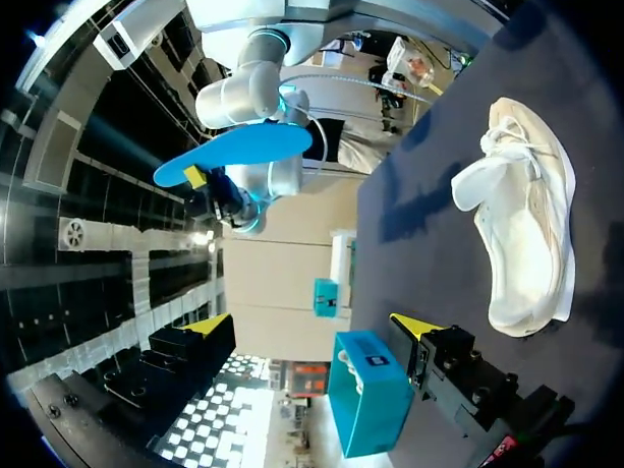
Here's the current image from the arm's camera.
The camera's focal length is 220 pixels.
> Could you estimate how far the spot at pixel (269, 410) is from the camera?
194 inches.
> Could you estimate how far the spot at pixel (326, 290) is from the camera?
68 inches.
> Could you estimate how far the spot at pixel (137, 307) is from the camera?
132 inches.
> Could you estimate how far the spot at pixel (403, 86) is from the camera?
73 inches.
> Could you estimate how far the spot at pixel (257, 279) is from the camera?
92 inches.
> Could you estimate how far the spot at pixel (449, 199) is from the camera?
14 inches.
